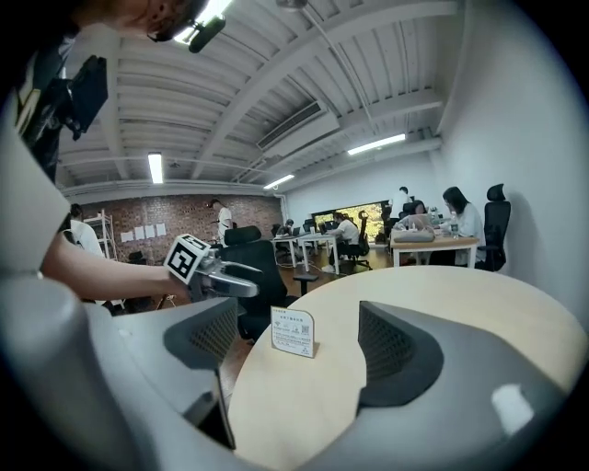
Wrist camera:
Operator: Could you tell me how far apart the point at 324,252 and the point at 340,124 really are, in metres? Round it. Use a full sentence.
Robot: A straight line from the point at 324,252 to the point at 340,124 would be 3.4 meters long.
Operator: How far is the point at 253,249 away from the point at 315,214, in metres? Round it. Use a full sentence.
Robot: As the crow flies, the point at 253,249 to the point at 315,214 is 4.2 meters.
Operator: farther from camera: the point at 340,124 than the point at 419,246? Yes or no?
Robot: yes
Operator: What's the distance to the point at 253,249 from the camera position, in metres? Round it. Use a full sentence.
Robot: The scene depth at the point at 253,249 is 1.2 meters.
Operator: Which one is closer to the lens, the point at 418,173 or the point at 248,324, in this image? Use a full sentence.
Robot: Weighing the point at 418,173 against the point at 248,324 for camera distance, the nearer is the point at 248,324.
Operator: At what distance from the camera does the point at 324,252 appear, in metres? Round it. Use a full sentence.
Robot: The distance between the lens and the point at 324,252 is 4.3 meters.
Operator: Range to the point at 315,214, in metres? Round it. Use a full sentence.
Robot: The depth of the point at 315,214 is 5.1 meters.
Operator: Now find how far the point at 248,324 is from the point at 418,173. (in metres) Round it. Use a full sentence.
Robot: The Euclidean distance from the point at 418,173 to the point at 248,324 measures 4.5 meters.
